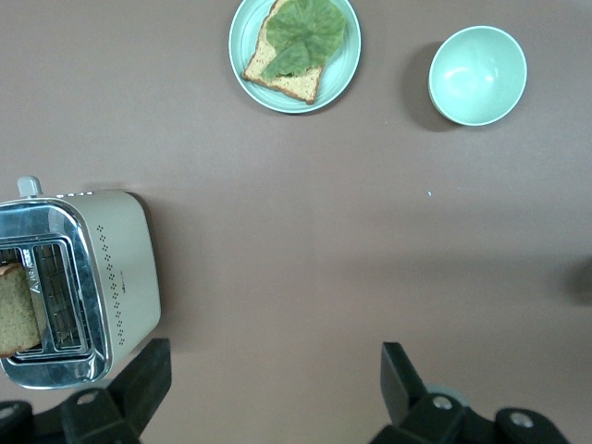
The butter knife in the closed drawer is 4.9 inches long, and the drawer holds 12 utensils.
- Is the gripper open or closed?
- Open
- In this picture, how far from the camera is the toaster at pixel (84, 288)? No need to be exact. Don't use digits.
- Forty-five centimetres
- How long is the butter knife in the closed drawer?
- The butter knife is 4.9 inches long.
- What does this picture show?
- A robot gripper is above a grayish-brown surface holding a toaster with a slice of bread in it, a plate with bread and a green leaf, and an empty mint-green bowl.
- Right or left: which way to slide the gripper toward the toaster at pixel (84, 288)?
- Left
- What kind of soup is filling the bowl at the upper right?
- None, the bowl is empty.
